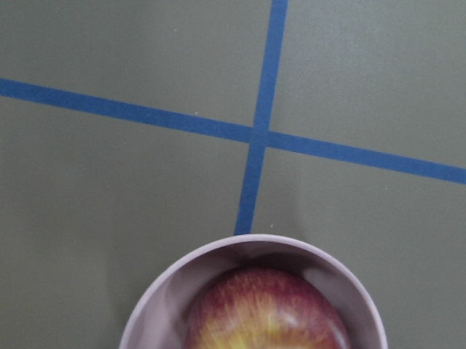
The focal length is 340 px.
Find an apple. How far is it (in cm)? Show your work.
Location: (256, 307)
Opposite edges: (191, 307), (333, 307)
Apparent size = 333 − 191 = 142 px
Actual size ≈ 7.5 cm
Depth = focal length × actual size / apparent size = 340 × 7.5 / 142 = 18.0 cm
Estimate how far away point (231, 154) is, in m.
0.206
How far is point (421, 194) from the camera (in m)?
0.216
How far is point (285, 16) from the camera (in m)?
0.209
